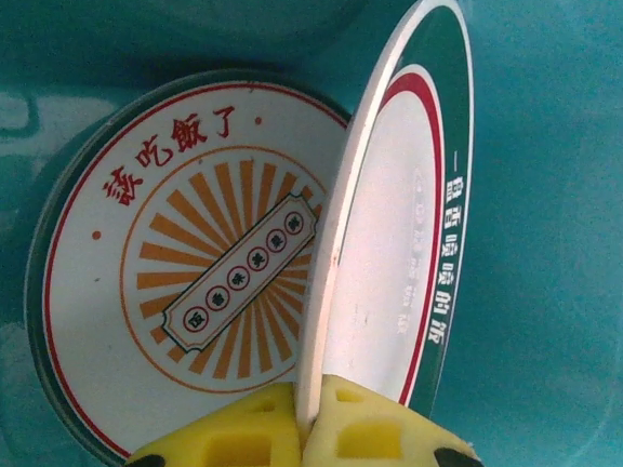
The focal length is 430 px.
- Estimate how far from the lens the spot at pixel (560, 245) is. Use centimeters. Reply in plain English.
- It's roughly 24.7 cm from the lens.
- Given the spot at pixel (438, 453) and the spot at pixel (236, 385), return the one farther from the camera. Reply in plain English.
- Looks like the spot at pixel (236, 385).
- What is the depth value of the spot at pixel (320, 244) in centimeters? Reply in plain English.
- Somewhere near 7.2 cm.
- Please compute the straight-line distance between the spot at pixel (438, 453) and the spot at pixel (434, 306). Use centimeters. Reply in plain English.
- Around 16.0 cm, point to point.
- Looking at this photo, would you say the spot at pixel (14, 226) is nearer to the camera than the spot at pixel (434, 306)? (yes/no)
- yes
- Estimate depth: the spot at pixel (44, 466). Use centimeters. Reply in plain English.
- About 18.5 cm from the camera.
